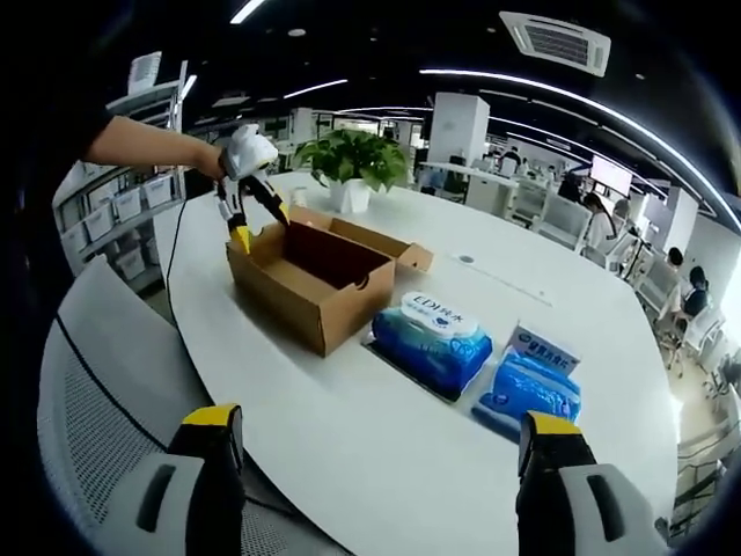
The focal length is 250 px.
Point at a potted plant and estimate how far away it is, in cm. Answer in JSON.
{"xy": [359, 162], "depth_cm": 68.2}
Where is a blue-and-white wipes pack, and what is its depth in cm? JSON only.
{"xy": [435, 344], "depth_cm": 27.5}
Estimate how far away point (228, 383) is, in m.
0.259
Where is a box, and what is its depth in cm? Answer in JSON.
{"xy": [322, 283], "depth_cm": 45.1}
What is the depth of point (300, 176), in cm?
149.2
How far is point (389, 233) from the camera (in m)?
0.684
